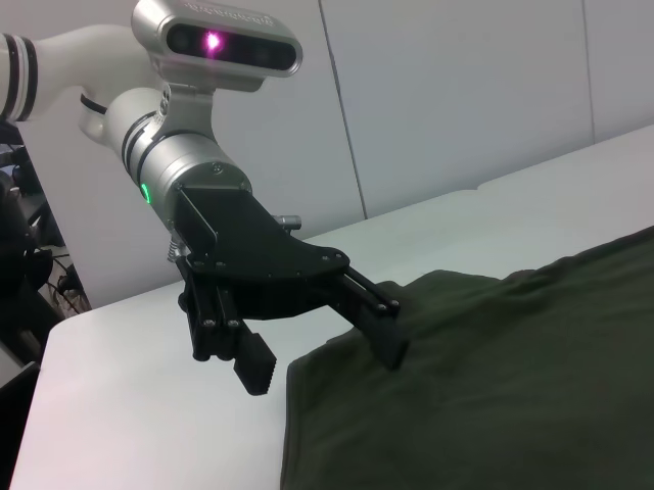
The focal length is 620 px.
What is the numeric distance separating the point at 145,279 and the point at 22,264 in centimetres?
125.1

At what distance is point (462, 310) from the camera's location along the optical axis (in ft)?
1.797

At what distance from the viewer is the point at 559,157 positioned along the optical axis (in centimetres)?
94.5

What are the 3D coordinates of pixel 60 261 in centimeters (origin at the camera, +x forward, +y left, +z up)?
(244.8, 106.6, -5.9)

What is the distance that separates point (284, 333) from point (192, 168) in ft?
0.906

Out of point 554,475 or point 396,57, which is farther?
point 396,57

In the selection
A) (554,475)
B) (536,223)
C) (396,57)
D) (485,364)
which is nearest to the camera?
(554,475)

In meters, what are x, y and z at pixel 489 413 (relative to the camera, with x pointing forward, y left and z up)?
(0.416, -0.105, -0.112)

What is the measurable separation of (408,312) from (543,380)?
164 millimetres

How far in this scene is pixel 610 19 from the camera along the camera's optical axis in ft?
2.983

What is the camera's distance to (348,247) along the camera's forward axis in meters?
0.792

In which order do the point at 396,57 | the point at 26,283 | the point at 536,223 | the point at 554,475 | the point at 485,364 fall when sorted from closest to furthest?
the point at 554,475 < the point at 485,364 < the point at 536,223 < the point at 396,57 < the point at 26,283

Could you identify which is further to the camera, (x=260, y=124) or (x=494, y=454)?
(x=260, y=124)

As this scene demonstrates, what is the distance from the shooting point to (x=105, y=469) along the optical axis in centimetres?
46.6

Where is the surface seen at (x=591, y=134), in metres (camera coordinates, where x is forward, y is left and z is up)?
(0.968, -0.400, 0.175)

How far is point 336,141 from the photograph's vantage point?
86.2cm

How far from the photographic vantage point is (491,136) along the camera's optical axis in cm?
92.3

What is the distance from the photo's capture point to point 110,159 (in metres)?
0.784

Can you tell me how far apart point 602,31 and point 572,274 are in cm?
50.6

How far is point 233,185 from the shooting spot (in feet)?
1.242

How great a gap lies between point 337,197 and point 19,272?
1380 millimetres

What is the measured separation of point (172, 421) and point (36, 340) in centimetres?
152.4

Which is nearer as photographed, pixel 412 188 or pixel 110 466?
pixel 110 466
